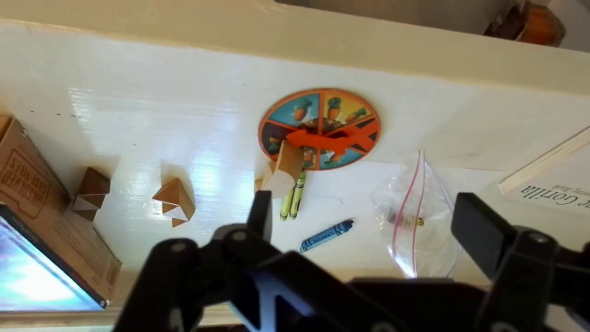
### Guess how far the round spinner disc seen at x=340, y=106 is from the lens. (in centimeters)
Approximately 24.3 cm.

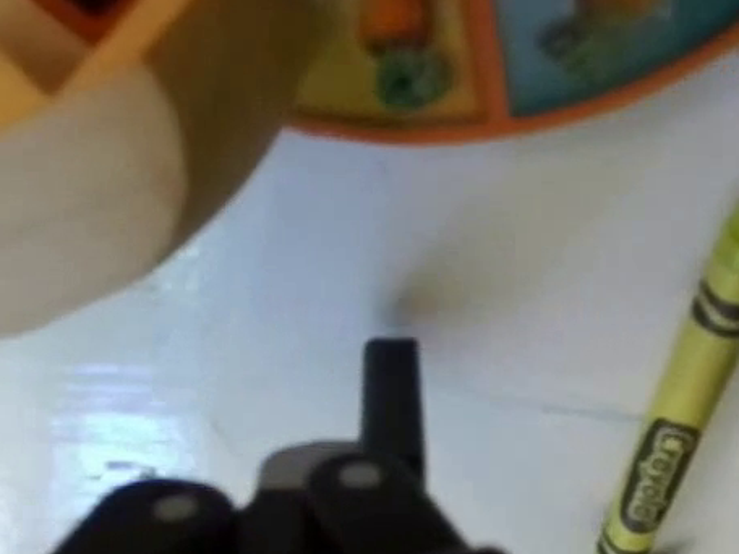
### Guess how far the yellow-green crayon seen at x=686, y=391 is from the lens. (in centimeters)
Approximately 16.8 cm.

